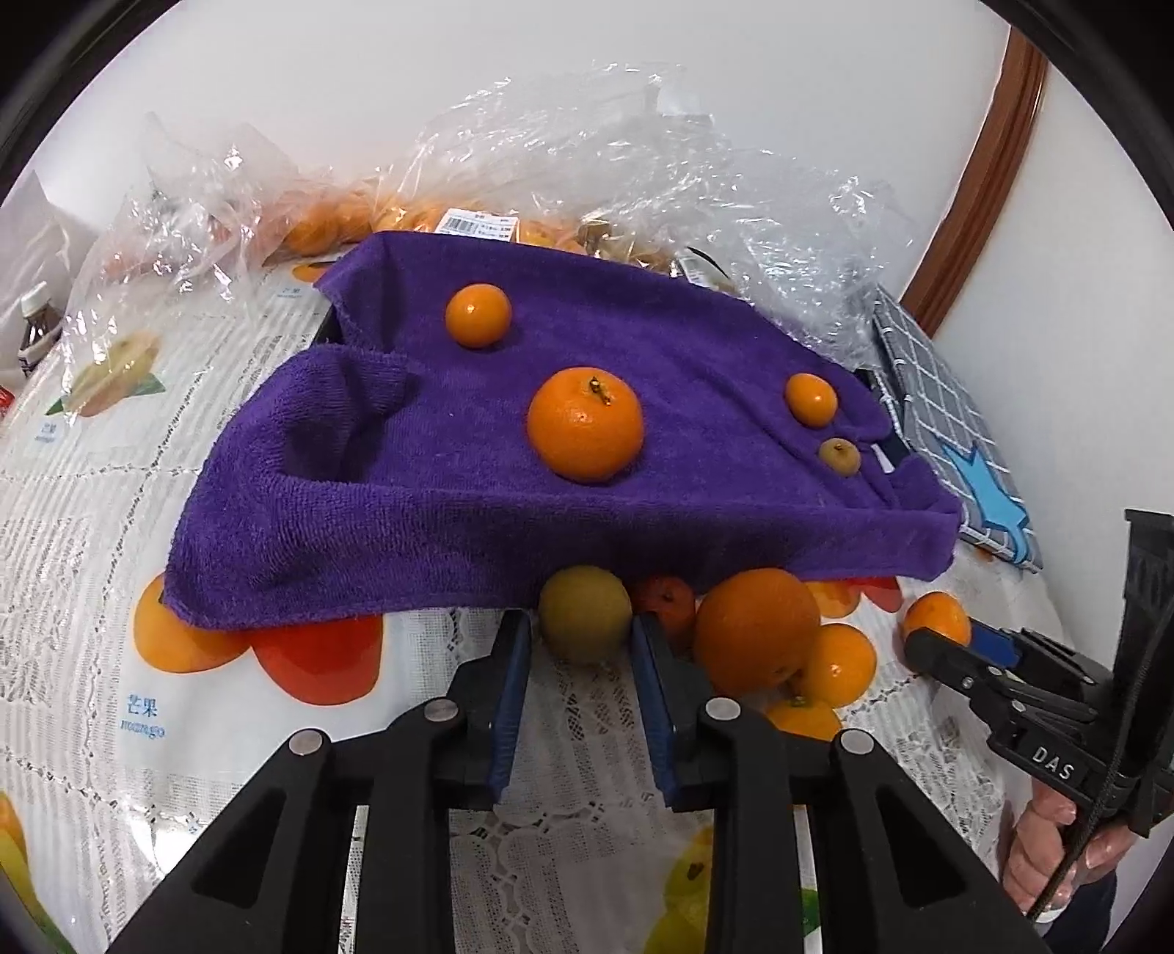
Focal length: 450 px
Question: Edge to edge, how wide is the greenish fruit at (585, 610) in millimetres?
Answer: 25 millimetres.

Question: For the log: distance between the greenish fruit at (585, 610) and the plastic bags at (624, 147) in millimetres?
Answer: 385 millimetres.

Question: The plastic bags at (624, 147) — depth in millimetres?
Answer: 296 millimetres.

